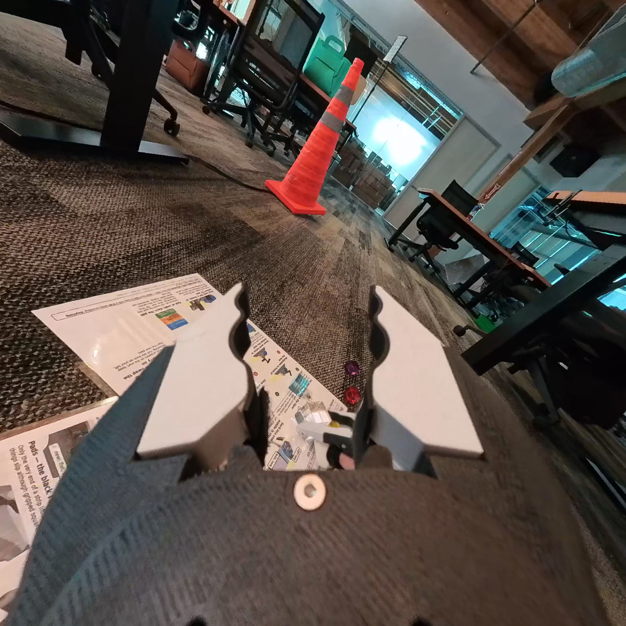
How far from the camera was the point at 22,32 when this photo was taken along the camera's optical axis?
101.3 cm

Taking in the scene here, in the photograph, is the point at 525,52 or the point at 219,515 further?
the point at 525,52

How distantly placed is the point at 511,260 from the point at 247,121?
2.759 metres

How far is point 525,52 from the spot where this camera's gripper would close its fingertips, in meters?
7.008

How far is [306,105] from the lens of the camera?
276.9 cm

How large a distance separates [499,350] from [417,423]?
2.973ft

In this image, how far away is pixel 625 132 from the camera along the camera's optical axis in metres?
4.153

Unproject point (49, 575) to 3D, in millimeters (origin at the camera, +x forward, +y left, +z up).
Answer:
(43, 43, -43)

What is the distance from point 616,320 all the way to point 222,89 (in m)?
3.161

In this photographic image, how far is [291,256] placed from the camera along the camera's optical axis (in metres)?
0.982

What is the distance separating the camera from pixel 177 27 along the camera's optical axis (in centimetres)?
96.2

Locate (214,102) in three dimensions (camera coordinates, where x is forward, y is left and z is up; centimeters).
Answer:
(216.6, 81.3, 173.8)

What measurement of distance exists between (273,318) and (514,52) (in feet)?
22.692

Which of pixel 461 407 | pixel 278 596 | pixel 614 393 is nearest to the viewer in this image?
pixel 278 596

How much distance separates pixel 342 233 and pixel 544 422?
1.540 m

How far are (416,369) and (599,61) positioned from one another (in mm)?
4722

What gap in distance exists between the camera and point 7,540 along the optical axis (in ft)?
0.660

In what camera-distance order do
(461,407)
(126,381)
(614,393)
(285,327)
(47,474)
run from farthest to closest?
(614,393)
(285,327)
(126,381)
(47,474)
(461,407)

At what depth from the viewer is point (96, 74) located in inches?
46.24

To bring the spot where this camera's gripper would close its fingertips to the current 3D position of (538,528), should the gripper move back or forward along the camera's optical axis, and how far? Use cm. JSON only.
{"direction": "back", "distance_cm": 10.3}

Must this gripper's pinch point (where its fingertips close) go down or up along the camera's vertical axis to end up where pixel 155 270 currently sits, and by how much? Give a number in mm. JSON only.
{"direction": "up", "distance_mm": 66}

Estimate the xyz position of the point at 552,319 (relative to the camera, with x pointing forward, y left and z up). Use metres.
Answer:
(0.726, -0.662, -0.017)

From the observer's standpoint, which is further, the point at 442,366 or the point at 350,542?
the point at 442,366

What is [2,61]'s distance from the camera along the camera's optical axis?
0.753 meters

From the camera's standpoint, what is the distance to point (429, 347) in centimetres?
9.1

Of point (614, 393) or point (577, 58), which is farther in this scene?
point (577, 58)

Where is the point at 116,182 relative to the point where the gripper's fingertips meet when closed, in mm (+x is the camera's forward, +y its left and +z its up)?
(490, 482, 304)
